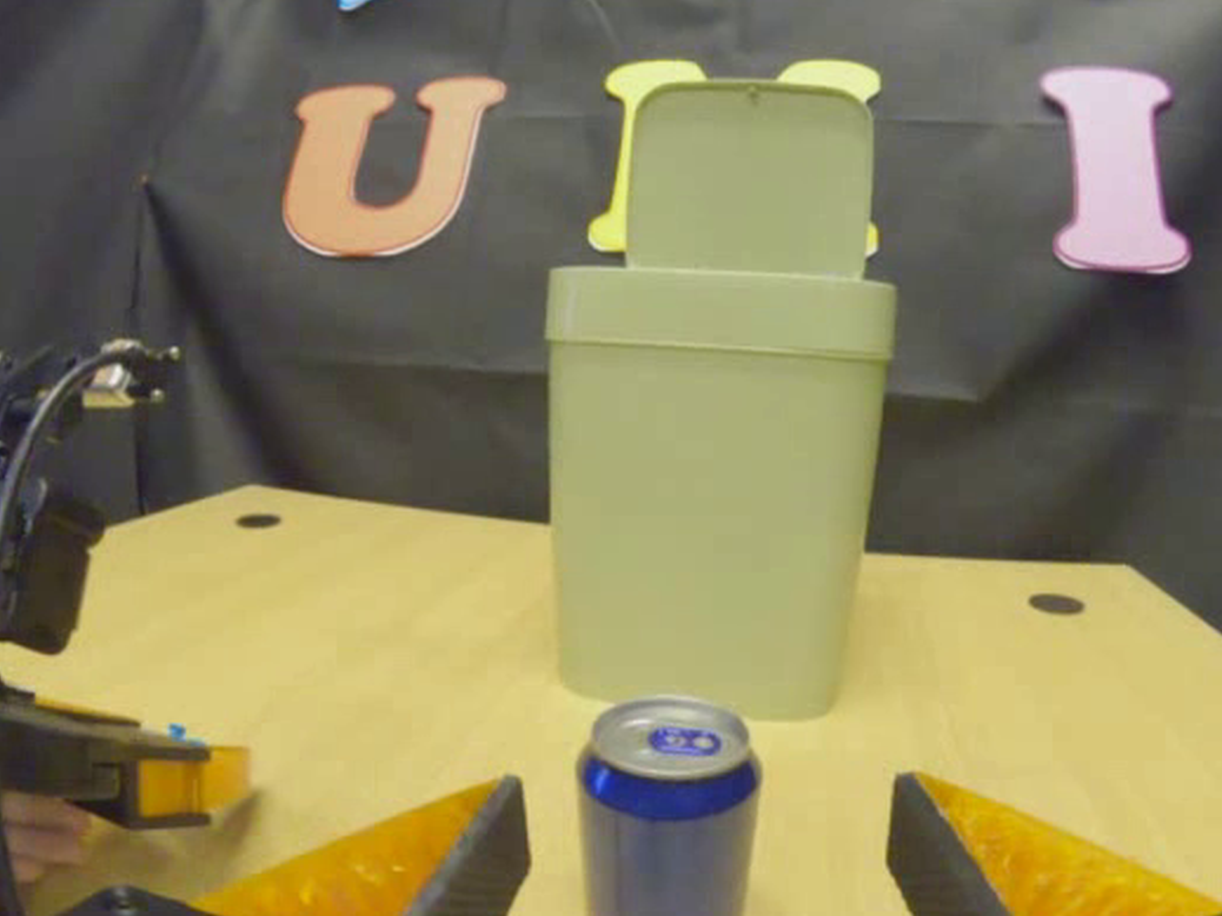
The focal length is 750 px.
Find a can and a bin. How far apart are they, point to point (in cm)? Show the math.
Can: at (669, 827), depth: about 21.1 cm
Bin: at (719, 512), depth: about 42.6 cm
Gap in the image plane: about 10.1 cm
Depth gap = 42.6 - 21.1 = 21.5 cm
Total distance = sqrt(gap in the image plane^2 + depth gap^2) = sqrt(10.1^2 + 21.5^2) = 23.8 cm
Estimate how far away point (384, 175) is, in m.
0.863
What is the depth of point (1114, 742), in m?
0.406
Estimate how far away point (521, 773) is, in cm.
36.5
